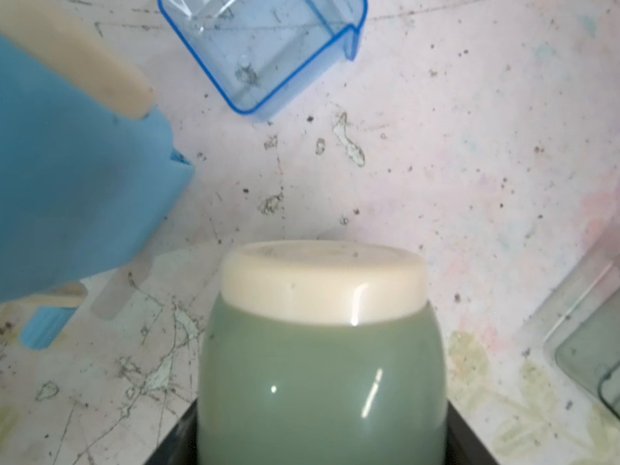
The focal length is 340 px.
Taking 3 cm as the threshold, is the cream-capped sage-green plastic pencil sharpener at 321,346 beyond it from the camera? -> yes
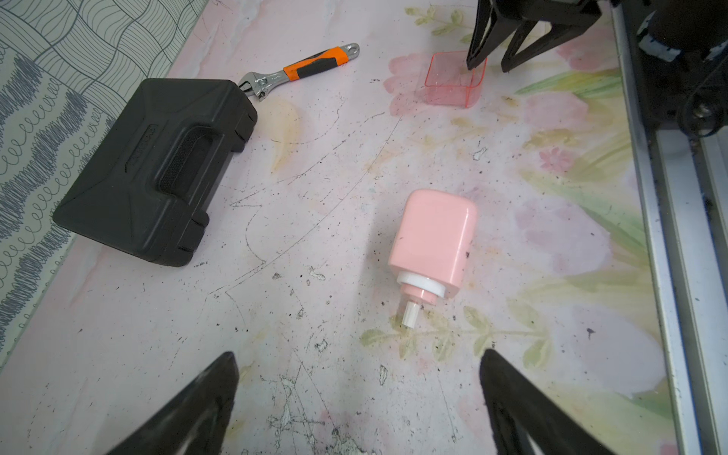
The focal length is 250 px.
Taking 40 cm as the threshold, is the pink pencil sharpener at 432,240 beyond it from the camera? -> no
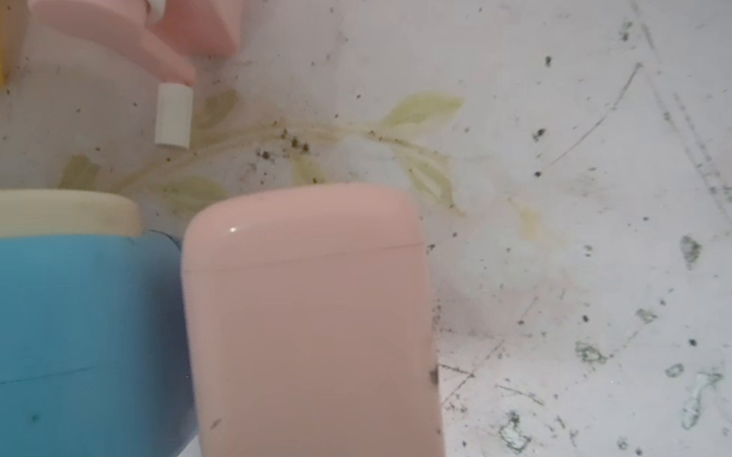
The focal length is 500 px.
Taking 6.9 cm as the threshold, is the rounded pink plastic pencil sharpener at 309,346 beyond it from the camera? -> yes
